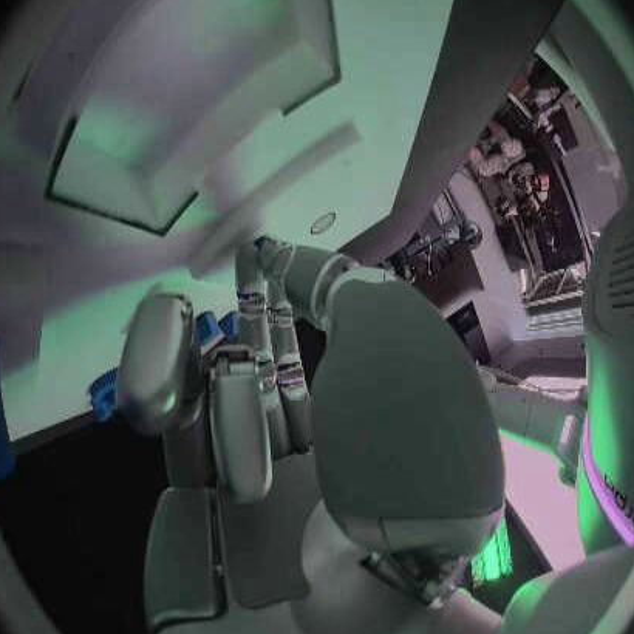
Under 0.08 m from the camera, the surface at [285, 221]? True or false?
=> False.
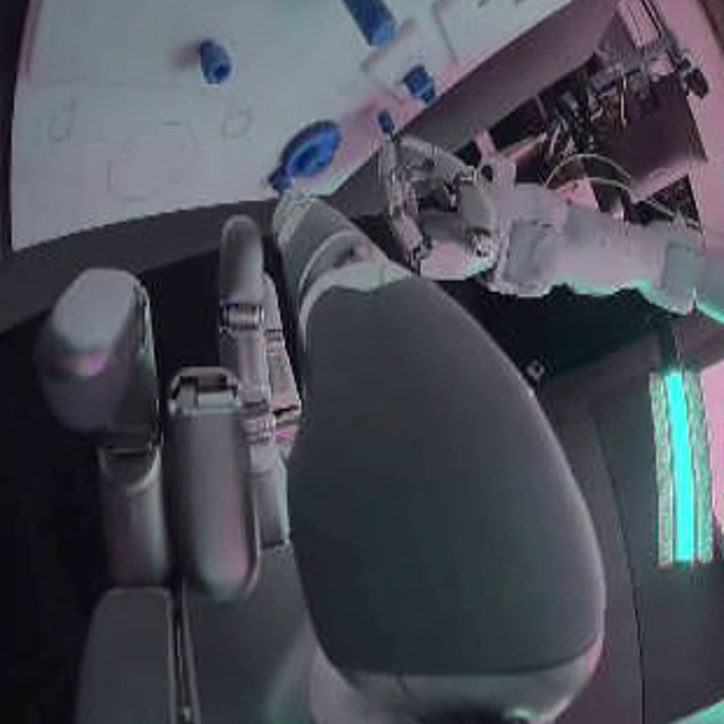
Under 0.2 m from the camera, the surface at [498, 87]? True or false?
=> False.
